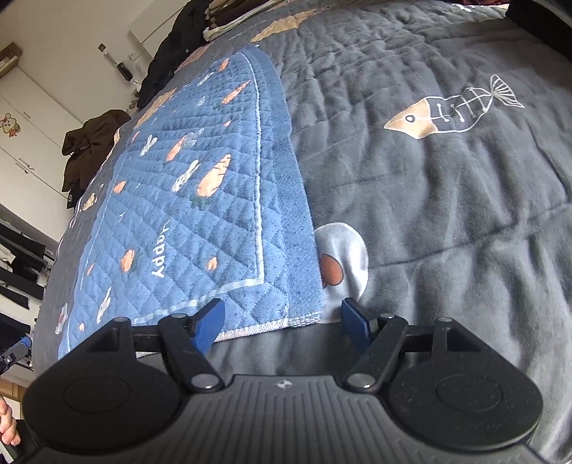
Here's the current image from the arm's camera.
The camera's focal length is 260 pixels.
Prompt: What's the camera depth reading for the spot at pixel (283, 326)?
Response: 15.8 cm.

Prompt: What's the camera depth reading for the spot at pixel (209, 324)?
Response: 11.1 cm.

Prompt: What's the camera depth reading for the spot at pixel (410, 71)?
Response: 21.1 cm.

